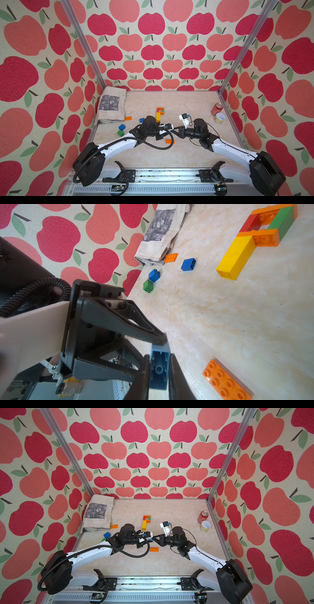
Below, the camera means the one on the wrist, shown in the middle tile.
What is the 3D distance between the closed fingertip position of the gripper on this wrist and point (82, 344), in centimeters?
7.3

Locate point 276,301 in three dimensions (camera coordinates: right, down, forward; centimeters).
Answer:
(18.9, 0.4, 17.4)

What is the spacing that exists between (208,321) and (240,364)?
0.09 metres

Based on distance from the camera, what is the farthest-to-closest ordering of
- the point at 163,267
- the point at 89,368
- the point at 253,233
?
the point at 163,267 → the point at 253,233 → the point at 89,368

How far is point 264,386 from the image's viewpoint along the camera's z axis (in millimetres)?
151

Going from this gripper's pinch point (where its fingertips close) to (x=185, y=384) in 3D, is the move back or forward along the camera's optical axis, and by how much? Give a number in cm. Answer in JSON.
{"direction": "back", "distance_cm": 2.9}

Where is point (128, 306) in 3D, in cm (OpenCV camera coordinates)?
(-3.7, 0.9, 13.9)

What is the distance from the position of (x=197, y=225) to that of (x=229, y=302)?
33.1 centimetres

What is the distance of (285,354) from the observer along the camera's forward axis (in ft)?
0.48

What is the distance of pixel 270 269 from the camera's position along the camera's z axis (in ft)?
0.64

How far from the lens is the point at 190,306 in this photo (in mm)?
295

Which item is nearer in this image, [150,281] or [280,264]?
[280,264]

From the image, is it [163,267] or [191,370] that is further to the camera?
[163,267]

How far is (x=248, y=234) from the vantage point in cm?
21.8

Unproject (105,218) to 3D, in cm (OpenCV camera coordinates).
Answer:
(-27.0, -38.6, 56.2)

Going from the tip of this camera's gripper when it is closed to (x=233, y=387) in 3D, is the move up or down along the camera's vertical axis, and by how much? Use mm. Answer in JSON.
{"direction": "down", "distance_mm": 75}

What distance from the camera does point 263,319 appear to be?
178 mm

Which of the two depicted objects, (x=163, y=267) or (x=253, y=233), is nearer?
(x=253, y=233)

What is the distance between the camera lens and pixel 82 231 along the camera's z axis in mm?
540

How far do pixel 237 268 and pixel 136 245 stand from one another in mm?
585

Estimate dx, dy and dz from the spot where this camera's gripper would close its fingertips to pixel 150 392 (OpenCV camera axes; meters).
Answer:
(-0.021, 0.174, 0.189)

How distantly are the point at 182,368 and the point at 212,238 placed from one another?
1.139 feet

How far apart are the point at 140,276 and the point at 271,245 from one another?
0.53 metres

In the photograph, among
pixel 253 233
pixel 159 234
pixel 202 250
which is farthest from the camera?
pixel 159 234

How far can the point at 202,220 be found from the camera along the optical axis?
0.41m

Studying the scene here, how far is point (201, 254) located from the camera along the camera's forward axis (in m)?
0.34

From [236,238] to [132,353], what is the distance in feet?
0.94
